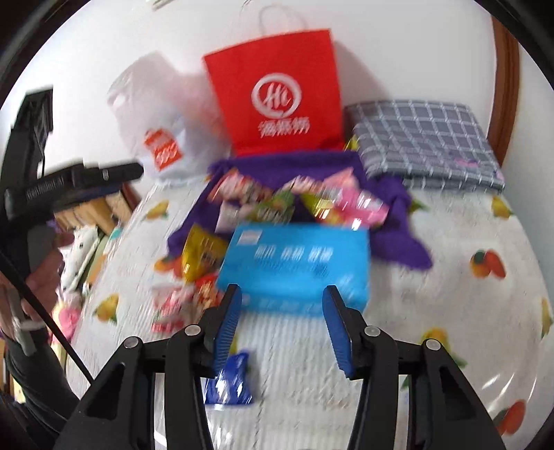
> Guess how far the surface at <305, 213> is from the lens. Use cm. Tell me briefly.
Maybe 28.0 cm.
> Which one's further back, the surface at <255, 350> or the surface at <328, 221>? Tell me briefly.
I'd go with the surface at <328, 221>.
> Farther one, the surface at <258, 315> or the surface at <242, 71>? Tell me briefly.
The surface at <242, 71> is deeper.
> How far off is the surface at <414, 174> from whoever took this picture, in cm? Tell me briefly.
It's about 28.7 cm away.
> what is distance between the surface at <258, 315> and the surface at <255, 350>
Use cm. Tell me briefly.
Estimated: 4.3 cm.
